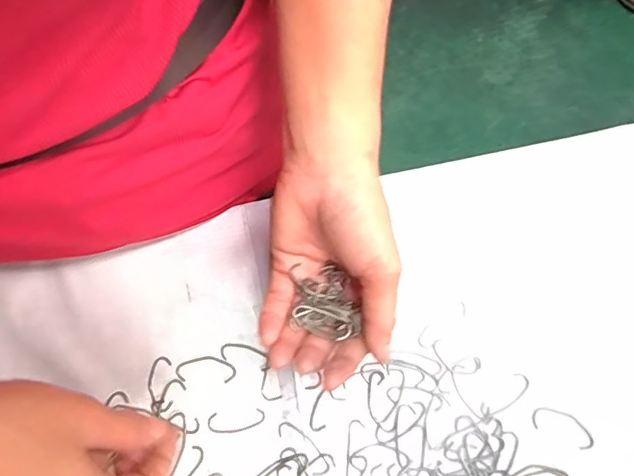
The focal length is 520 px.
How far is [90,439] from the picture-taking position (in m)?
0.232

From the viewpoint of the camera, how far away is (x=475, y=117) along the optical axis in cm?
124.2

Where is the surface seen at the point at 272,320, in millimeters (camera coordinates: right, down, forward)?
(-25, 46, 288)

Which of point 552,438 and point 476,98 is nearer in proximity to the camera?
point 552,438

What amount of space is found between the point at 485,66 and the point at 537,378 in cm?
107.3

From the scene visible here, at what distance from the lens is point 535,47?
1.245 m

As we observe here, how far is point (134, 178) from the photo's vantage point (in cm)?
27.2

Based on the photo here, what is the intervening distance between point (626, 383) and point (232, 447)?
0.255 metres

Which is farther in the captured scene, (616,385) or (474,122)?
(474,122)

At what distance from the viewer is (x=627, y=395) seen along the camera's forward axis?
1.107 feet

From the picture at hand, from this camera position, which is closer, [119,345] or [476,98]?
[119,345]

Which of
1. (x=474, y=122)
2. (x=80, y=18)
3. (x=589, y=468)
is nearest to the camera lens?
(x=80, y=18)

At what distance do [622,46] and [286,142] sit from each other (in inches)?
53.42

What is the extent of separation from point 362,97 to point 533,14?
1220 millimetres

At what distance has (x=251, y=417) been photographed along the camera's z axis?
1.089 ft

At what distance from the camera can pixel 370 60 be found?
263 mm

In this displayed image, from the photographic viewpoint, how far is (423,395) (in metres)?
0.335

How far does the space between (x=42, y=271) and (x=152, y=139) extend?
0.152 metres

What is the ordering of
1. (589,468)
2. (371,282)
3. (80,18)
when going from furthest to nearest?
(589,468), (371,282), (80,18)

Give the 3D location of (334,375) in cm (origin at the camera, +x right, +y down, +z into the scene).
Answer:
(0.9, 7.3, 27.6)

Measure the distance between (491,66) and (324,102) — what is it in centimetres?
112.1

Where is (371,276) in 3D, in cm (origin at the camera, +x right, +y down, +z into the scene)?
(2.8, 2.0, 26.6)

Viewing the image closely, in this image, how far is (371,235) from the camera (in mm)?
262
